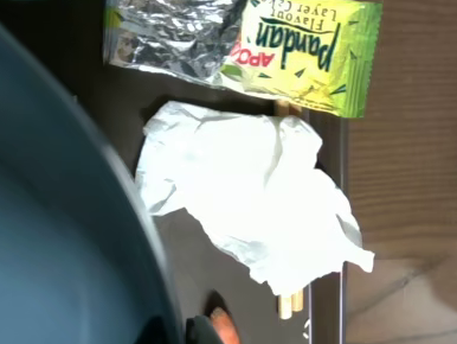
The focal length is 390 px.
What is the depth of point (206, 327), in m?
0.083
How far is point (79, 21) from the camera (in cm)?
16.2
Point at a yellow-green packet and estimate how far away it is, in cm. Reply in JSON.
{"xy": [300, 61], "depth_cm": 18.2}
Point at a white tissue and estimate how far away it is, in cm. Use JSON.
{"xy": [226, 163], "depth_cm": 18.2}
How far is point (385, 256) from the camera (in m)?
0.254
